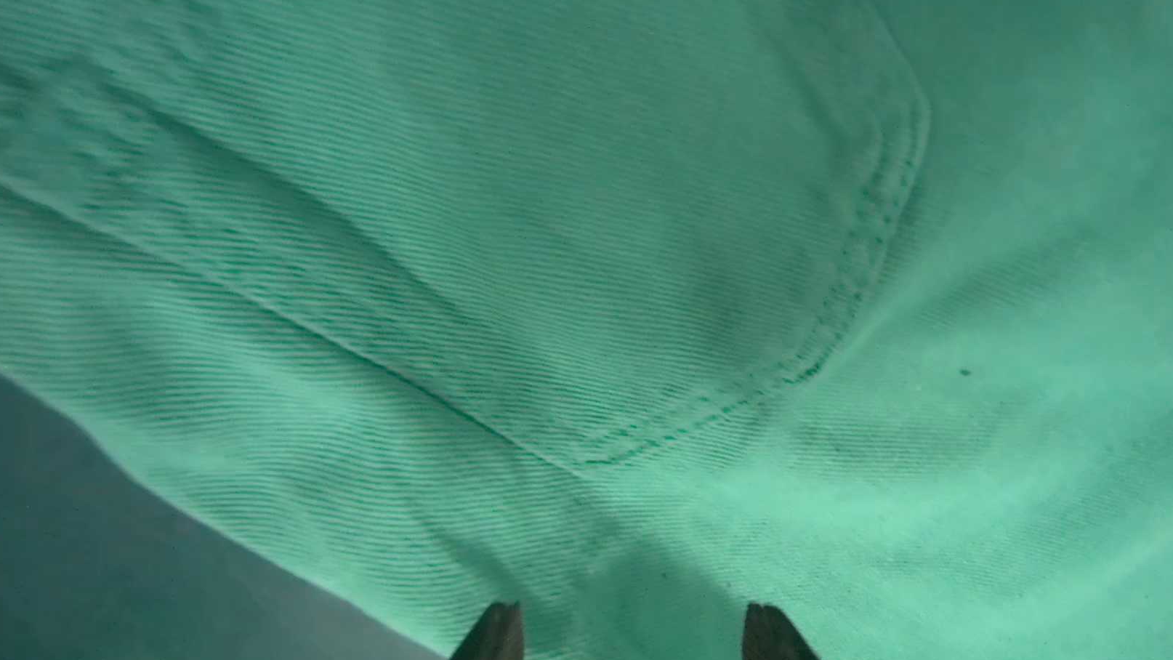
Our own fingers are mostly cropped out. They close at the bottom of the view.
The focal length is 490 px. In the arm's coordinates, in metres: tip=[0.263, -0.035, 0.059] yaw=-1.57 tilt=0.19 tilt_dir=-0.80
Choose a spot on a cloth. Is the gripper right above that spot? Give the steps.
Cloth: at (625, 283)
Going straight down, the gripper lands at: (618, 509)
Gap right in the image: about 0.002 m
Gap up in the image: about 0.059 m
Image right, in the arm's axes = (cos(yaw), sin(yaw)) = (cos(-1.57), sin(-1.57)) = (0.001, -1.000)
Image up, in the arm's axes = (-sin(yaw), cos(yaw)) = (1.000, 0.001)
Move = gap right * image right + gap up * image up = 0.002 * (0.001, -1.000) + 0.059 * (1.000, 0.001) = (0.059, -0.002) m
Target = tip + move = (0.263, -0.035) + (0.059, -0.002) = (0.322, -0.037) m
Length of the move = sqrt(0.059^2 + (-0.002)^2) = 0.059 m
Lined up (within 0.02 m)? 0.059 >= 0.02, so no
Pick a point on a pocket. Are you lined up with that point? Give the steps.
Pocket: at (552, 167)
Going straight down, the gripper lands at: (618, 509)
Gap right in the image: about -0.013 m
Gap up in the image: about 0.082 m
Image right, in the arm's axes = (cos(yaw), sin(yaw)) = (cos(-1.57), sin(-1.57)) = (0.001, -1.000)
Image up, in the arm's axes = (-sin(yaw), cos(yaw)) = (1.000, 0.001)
Move = gap right * image right + gap up * image up = -0.013 * (0.001, -1.000) + 0.082 * (1.000, 0.001) = (0.082, 0.013) m
Target = tip + move = (0.263, -0.035) + (0.082, 0.013) = (0.345, -0.022) m
Length of the move = sqrt(0.082^2 + 0.013^2) = 0.083 m
Lined up (within 0.02 m)? 0.083 >= 0.02, so no
